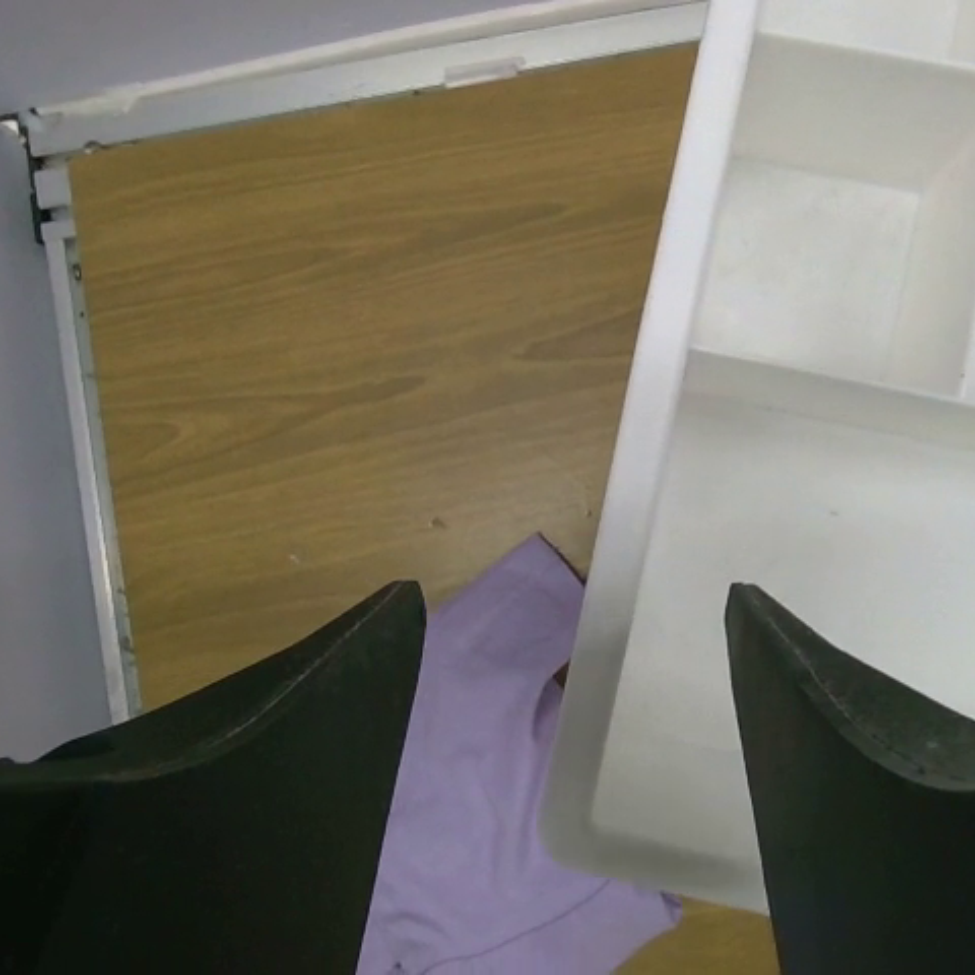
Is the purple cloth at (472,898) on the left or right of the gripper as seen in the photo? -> Left, as far as I can tell.
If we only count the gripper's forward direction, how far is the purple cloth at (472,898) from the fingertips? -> Still 1.4 cm.
